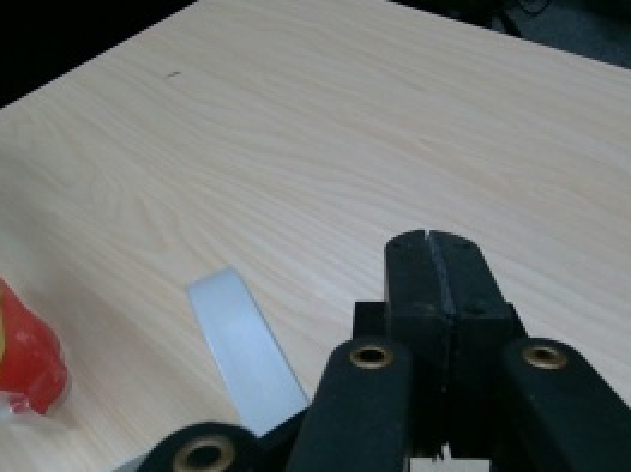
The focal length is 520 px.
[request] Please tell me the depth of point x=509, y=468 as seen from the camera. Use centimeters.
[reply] 7.3
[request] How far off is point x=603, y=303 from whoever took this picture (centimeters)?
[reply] 28.1
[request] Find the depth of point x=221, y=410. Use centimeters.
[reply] 29.1
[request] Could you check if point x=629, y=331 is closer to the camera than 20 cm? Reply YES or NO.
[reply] NO
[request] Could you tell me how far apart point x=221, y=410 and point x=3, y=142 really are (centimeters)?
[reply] 36.2
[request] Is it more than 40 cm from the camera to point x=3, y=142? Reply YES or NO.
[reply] YES
